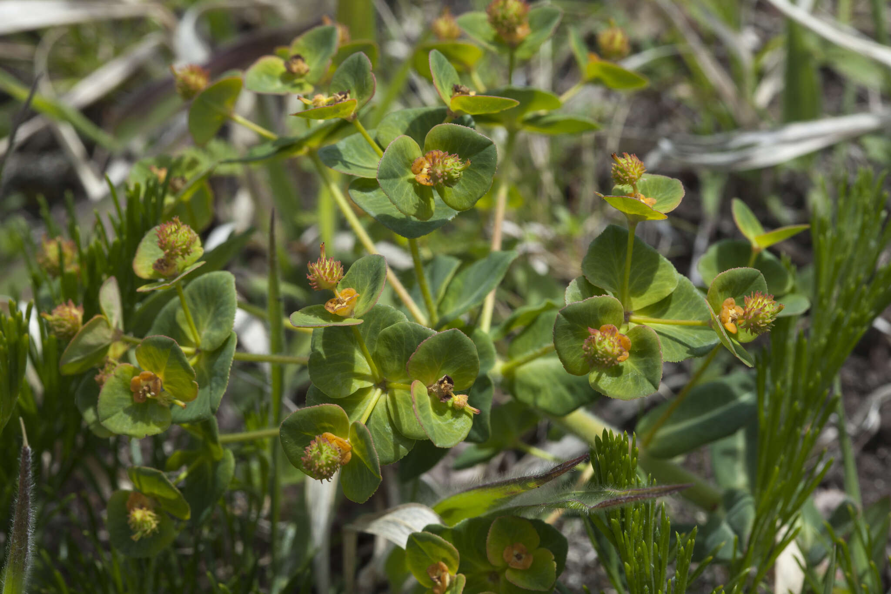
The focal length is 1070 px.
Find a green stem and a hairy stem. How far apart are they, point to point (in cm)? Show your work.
Green stem: at (498, 220), depth ≈ 14.7 cm
Hairy stem: at (366, 239), depth ≈ 13.7 cm
Difference in the image plane ≈ 1.8 cm
Depth difference = 14.7 - 13.7 = 1.0 cm
Total distance = √(difference in the image plane² + depth difference²) = √(1.8² + 1.0²) = 2.1 cm
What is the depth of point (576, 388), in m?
0.13
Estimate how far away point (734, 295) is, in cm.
12.1
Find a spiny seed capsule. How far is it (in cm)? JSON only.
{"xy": [438, 168], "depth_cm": 11.8}
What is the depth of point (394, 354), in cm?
11.8
